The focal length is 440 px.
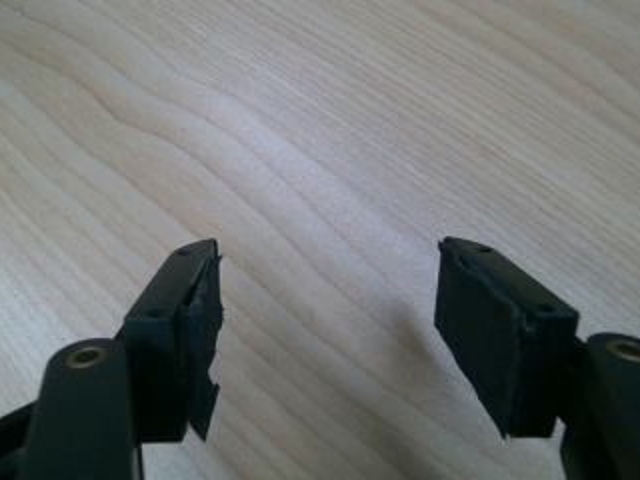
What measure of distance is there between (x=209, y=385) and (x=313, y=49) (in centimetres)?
12.4

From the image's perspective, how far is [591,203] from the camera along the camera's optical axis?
0.137m

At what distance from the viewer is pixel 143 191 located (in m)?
0.135

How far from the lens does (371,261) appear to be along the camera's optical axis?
12.8cm

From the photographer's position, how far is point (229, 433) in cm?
11.0

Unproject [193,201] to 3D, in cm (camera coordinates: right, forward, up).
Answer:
(-4.0, 13.4, 1.2)

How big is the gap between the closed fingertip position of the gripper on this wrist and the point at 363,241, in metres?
0.022

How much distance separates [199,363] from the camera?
0.075 metres

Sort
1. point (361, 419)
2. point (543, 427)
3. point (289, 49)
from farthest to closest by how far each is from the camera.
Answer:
point (289, 49) > point (361, 419) > point (543, 427)

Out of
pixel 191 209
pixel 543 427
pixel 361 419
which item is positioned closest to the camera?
pixel 543 427

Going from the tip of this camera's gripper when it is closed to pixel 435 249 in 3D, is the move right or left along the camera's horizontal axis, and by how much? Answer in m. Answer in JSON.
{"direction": "right", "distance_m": 0.032}

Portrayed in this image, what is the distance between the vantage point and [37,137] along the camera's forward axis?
14.2cm

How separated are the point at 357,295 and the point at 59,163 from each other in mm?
106

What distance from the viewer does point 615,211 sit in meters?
0.136

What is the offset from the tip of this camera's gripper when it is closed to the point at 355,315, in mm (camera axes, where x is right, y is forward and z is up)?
(8, 9, -14)

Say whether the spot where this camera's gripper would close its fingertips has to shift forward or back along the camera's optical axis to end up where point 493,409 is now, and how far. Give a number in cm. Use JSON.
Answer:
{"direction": "back", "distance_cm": 3.5}

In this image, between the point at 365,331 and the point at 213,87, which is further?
the point at 213,87

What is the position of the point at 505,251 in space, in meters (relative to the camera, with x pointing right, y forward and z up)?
(0.054, 0.130, -0.003)

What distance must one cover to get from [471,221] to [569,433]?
0.075m

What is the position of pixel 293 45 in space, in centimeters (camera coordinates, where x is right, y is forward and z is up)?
(-1.0, 15.8, 7.1)

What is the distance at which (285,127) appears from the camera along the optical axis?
145mm

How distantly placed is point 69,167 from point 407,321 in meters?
0.117

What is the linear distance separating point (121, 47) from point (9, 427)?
0.470ft

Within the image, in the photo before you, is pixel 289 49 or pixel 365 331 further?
pixel 289 49

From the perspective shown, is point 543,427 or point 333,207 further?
point 333,207

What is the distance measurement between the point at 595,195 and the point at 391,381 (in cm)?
8.6

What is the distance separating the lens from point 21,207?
5.21 inches
